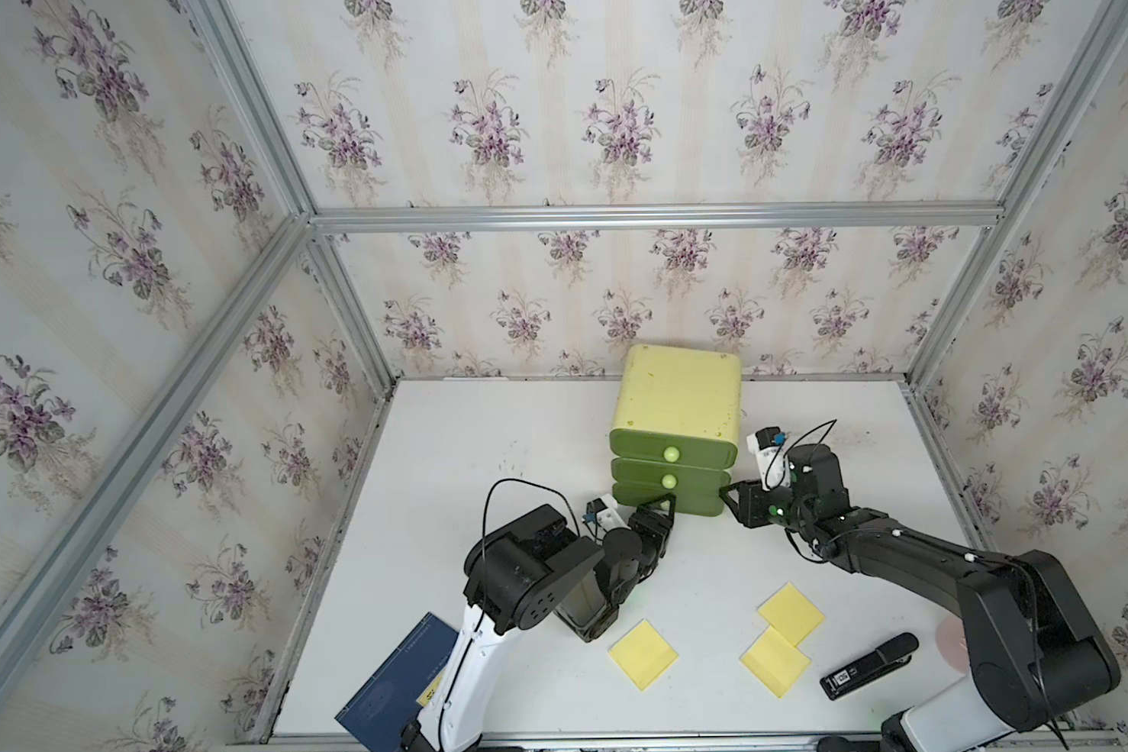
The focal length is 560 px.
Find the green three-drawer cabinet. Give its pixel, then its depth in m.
(673, 437), 0.849 m
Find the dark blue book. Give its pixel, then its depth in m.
(381, 711), 0.789 m
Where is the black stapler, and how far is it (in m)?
(888, 657), 0.803 m
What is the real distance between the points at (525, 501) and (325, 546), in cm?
58.7
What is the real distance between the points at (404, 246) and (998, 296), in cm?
109.2
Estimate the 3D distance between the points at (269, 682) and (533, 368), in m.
0.735
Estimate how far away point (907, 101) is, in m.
0.861
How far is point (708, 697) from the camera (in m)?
0.822
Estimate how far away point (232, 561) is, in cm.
80.4
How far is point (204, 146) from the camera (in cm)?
74.9
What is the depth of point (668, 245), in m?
1.045
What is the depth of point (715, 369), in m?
0.933
